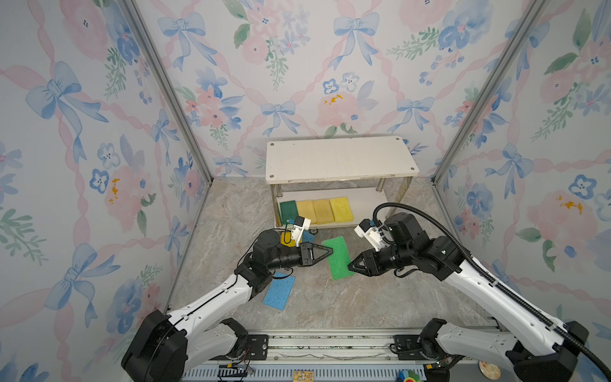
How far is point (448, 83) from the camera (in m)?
0.900
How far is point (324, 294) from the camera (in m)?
0.865
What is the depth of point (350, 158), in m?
0.821
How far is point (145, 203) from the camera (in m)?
0.780
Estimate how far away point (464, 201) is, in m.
1.054
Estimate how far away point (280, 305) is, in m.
0.828
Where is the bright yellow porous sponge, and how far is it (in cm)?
(342, 212), 100.3 cm
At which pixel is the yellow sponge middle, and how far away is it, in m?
(324, 214), 0.990 m
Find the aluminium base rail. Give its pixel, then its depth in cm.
(332, 356), 74.2 cm
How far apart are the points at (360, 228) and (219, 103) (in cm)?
74.9
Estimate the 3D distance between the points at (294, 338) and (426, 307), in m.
0.471
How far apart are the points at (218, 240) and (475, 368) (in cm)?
99.9
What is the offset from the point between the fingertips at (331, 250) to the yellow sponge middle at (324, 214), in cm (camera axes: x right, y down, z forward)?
-0.5, -9.3, 28.3
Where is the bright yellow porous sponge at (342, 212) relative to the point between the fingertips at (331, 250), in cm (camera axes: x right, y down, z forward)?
7.2, -10.3, 29.6
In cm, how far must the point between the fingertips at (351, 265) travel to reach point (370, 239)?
10.7
